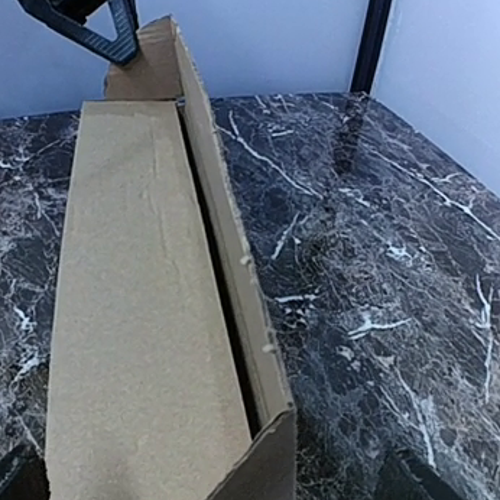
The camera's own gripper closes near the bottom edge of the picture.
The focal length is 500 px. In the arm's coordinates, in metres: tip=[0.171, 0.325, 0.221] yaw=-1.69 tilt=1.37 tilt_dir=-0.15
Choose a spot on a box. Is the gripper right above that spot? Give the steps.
Box: pixel (172, 419)
Going straight down, the gripper lands at: (213, 478)
Gap right in the picture ~ -0.009 m
Gap up in the picture ~ 0.031 m
Picture right, in the arm's axes = (cos(yaw), sin(yaw)) = (cos(-1.69), sin(-1.69)) = (-0.119, -0.993)
Picture up, in the arm's axes = (-sin(yaw), cos(yaw)) = (0.993, -0.119)
Move = gap right * picture right + gap up * picture up = -0.009 * (-0.119, -0.993) + 0.031 * (0.993, -0.119) = (0.032, 0.005) m
Target = tip + move = (0.171, 0.325) + (0.032, 0.005) = (0.203, 0.330) m
Distance to move = sqrt(0.032**2 + 0.005**2) = 0.032 m
Lined up (within 0.02 m)? 0.032 >= 0.02, so no
